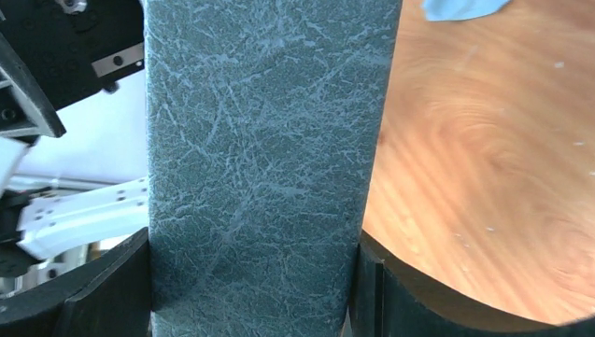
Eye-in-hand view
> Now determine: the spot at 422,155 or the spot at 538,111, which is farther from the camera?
The spot at 422,155
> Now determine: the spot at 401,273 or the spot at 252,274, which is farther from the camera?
The spot at 252,274
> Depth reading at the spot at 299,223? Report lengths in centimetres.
11.9 cm
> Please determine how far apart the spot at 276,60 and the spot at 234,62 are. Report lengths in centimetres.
1.1 cm
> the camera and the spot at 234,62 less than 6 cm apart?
No
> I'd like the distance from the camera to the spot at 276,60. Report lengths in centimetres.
10.6 cm
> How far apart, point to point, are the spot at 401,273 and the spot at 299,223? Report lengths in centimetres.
3.4 cm
